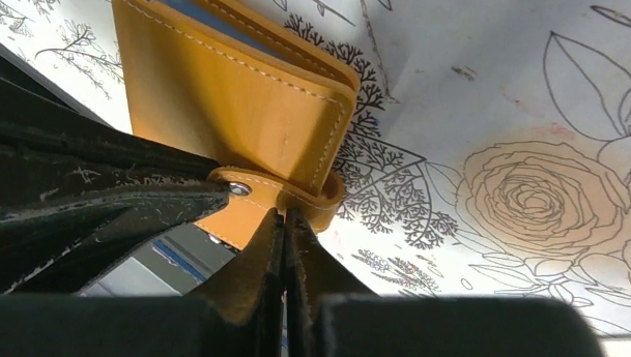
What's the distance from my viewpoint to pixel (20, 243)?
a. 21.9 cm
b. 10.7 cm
b. 10.7 cm
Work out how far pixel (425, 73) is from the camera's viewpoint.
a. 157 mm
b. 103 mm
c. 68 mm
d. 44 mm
b. 103 mm
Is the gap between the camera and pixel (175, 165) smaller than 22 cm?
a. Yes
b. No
a. Yes
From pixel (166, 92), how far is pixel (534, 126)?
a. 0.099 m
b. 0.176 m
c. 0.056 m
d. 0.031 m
a. 0.099 m
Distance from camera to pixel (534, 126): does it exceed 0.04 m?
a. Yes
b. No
a. Yes
